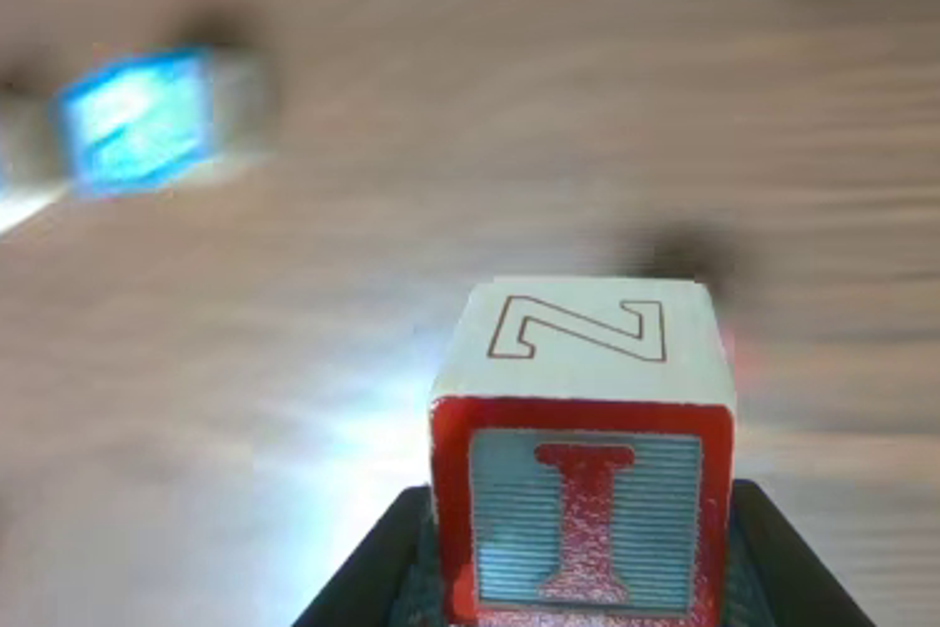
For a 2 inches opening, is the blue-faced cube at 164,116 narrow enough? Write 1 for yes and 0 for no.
1
